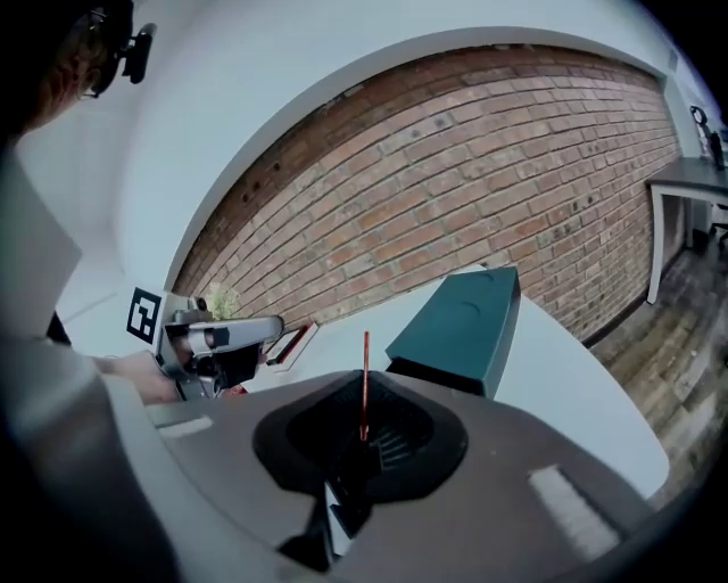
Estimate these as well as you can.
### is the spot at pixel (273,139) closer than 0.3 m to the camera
No

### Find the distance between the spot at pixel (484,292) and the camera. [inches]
I'd estimate 10.2 in.

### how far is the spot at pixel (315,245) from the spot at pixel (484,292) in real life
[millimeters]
The distance is about 537 mm.

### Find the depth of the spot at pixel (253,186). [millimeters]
550 mm or so.

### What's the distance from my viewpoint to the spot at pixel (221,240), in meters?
The camera is 0.675 m from the spot at pixel (221,240).

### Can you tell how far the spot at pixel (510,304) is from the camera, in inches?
About 8.1 in.

